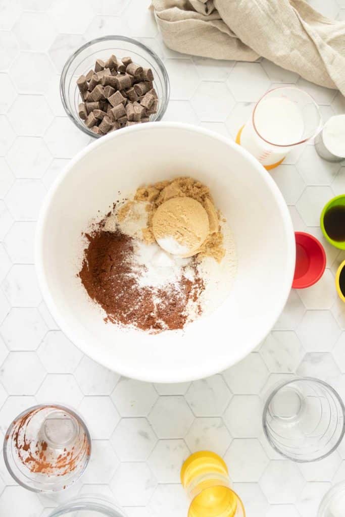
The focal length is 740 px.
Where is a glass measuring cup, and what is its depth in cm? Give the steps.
Pixel: (279, 124)
Endpoints: (250, 152), (311, 97)
Size in pixels = √((311 - 250)² + (152 - 97)²) = 82 px
True size ≈ 9.3 cm
Depth = focal length × true size / size in pixels = 740 × 9.3 / 82 = 83.9 cm
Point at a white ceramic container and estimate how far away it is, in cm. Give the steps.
Pixel: (240, 213)
Endpoints: (79, 153), (255, 345)
Size in pixels = √((255 - 79)² + (345 - 153)²) = 260 px
True size ≈ 27.2 cm
Depth = focal length × true size / size in pixels = 740 × 27.2 / 260 = 77.4 cm
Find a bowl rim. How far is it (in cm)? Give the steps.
Pixel: (187, 369)
Endpoints: (133, 125), (193, 380)
Size in pixels = √((193 - 133)² + (380 - 125)²) = 262 px
True size ≈ 26.2 cm
Depth = focal length × true size / size in pixels = 740 × 26.2 / 262 = 74.0 cm
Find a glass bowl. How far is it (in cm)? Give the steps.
Pixel: (103, 53)
Endpoints: (60, 81), (162, 63)
Size in pixels = √((162 - 60)² + (81 - 63)²) = 104 px
True size ≈ 12.1 cm
Depth = focal length × true size / size in pixels = 740 × 12.1 / 104 = 86.1 cm
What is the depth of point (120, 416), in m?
0.87
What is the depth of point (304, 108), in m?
0.83
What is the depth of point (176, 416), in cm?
87.1
